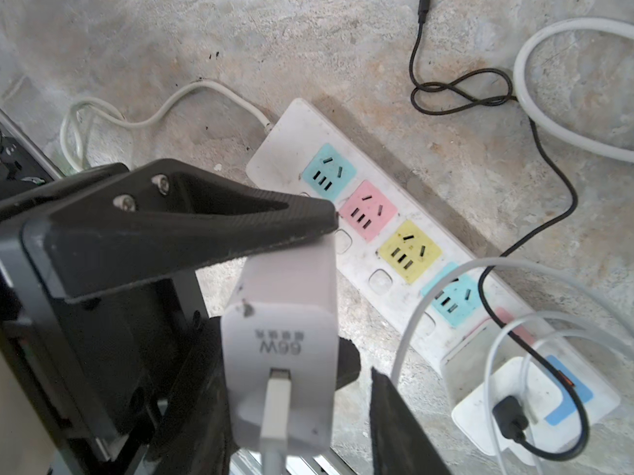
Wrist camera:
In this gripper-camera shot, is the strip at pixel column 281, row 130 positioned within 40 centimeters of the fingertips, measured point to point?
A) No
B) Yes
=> B
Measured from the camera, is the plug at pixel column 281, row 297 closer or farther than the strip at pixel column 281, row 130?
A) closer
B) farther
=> A
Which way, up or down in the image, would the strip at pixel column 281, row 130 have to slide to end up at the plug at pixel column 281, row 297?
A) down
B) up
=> A
